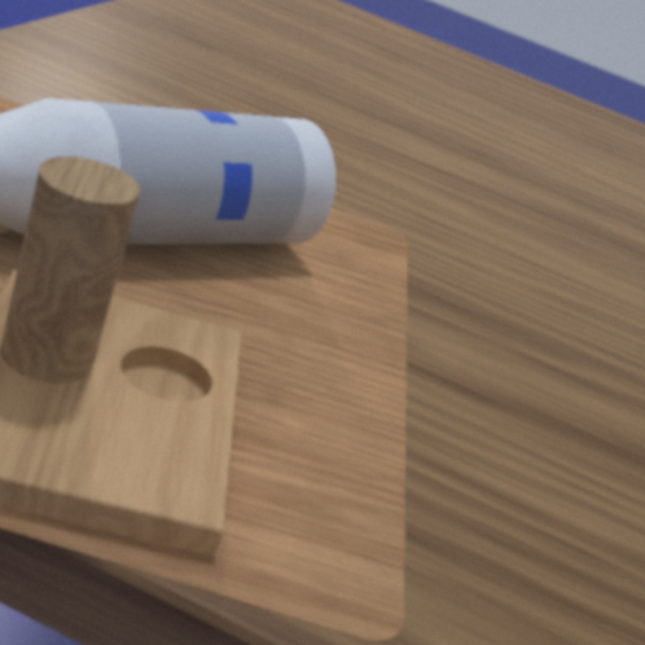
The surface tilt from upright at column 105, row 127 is 65 degrees.
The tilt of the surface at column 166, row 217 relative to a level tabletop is 81 degrees.
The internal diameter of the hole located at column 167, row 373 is 2.8 cm.
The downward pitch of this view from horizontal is 28 degrees.
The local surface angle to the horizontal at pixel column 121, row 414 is 0 degrees.
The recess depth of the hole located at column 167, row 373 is 0.7 cm.
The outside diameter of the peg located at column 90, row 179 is 2.7 cm.
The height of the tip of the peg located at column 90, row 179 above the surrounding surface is 5.8 cm.
